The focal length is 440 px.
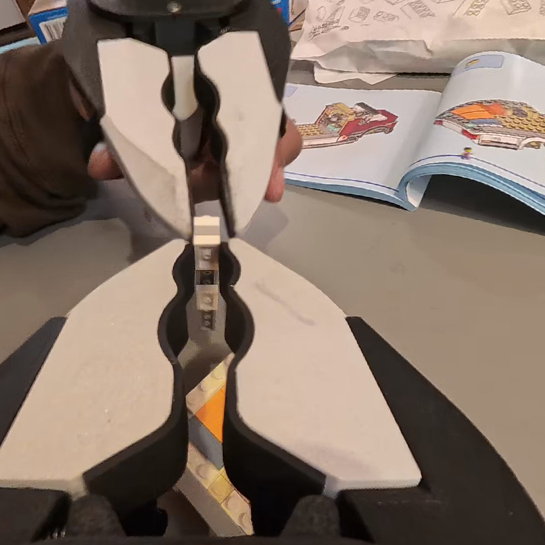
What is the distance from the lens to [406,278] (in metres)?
0.259

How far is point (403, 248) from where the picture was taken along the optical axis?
0.273m

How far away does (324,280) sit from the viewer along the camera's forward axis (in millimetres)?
262

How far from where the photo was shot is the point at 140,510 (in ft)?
0.610

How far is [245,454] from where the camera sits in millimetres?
71

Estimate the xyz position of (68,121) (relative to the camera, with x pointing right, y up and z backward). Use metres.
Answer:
(-0.131, 0.095, -0.259)

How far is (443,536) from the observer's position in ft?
0.199

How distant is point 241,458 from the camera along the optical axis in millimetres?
72

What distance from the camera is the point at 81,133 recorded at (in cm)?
26.5

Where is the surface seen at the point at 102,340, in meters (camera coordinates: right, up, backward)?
(-0.035, -0.014, -0.084)

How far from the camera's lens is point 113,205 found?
0.323 metres

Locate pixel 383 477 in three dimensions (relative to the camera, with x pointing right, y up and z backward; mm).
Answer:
(15, -30, -67)

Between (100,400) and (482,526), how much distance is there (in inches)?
2.34
